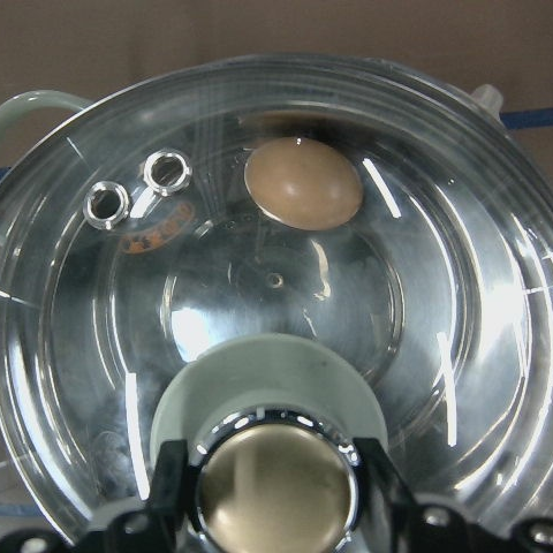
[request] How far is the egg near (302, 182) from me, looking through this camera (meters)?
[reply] 0.244 meters
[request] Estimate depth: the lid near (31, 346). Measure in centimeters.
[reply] 22.4 centimeters
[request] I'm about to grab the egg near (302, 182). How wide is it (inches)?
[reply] 2.4 inches
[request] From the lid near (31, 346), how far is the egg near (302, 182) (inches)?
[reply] 5.4 inches
